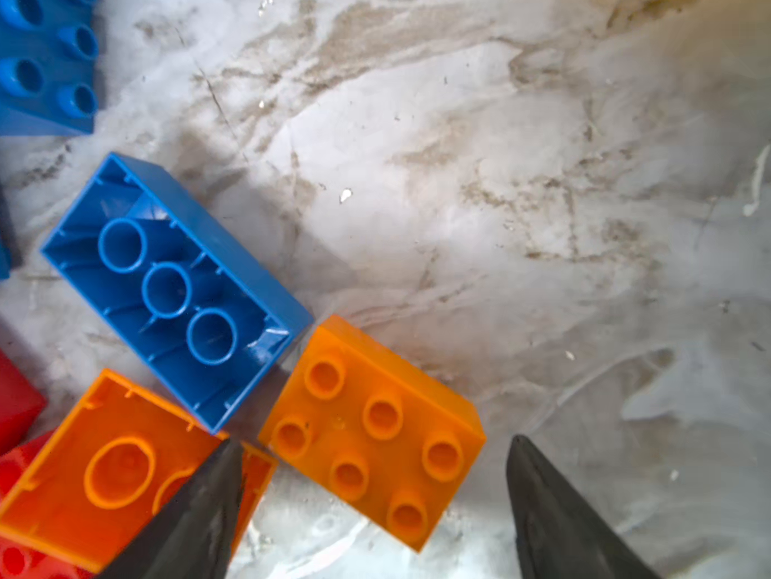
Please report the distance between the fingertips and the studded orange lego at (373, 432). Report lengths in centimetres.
Approx. 1.3 centimetres.

